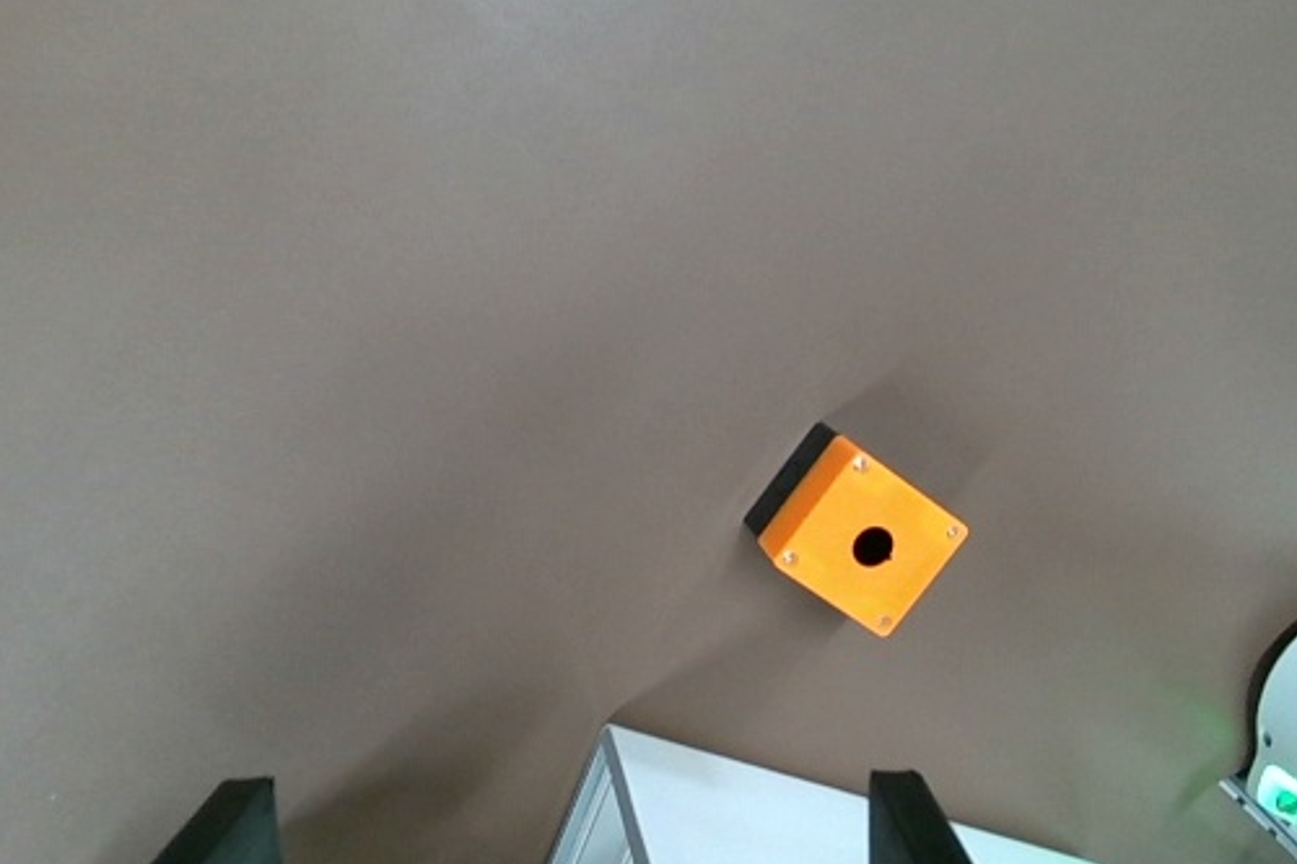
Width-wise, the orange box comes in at 3.8 inches.
